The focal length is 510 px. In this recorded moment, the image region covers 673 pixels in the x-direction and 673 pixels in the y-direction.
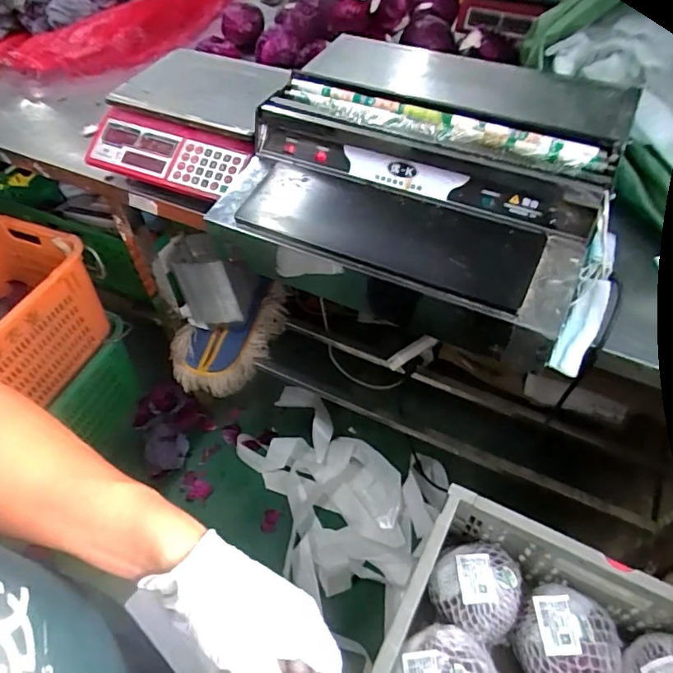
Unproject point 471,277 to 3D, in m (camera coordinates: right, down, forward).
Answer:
(0.166, -0.073, 0.631)

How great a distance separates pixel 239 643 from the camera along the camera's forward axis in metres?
0.34

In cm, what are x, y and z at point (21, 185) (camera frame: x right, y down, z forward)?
(-95.1, -45.6, 154.6)

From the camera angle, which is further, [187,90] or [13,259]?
[13,259]

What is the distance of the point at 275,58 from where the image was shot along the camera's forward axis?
3.503 ft

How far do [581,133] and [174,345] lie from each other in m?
0.99

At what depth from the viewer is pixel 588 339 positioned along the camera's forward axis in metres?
0.65

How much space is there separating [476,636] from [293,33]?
3.736ft

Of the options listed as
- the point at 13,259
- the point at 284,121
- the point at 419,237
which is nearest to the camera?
the point at 419,237

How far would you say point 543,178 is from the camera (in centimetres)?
63.6

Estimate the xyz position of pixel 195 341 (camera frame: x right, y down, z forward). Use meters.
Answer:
(-0.364, 0.014, 1.318)

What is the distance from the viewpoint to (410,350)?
1173mm

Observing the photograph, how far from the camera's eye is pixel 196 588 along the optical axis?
1.098 ft

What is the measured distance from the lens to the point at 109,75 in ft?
3.88

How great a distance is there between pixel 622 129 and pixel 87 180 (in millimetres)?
878

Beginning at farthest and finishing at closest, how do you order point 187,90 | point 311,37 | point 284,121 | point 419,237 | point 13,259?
point 13,259, point 311,37, point 187,90, point 284,121, point 419,237

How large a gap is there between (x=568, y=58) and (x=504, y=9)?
0.47m

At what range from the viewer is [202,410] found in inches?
62.10

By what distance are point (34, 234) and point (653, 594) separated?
4.618ft

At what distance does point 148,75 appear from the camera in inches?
38.19

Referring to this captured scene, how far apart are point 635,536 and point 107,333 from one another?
4.413 ft

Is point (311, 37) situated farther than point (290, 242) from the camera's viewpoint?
Yes

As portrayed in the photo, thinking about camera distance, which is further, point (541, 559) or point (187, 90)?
point (187, 90)
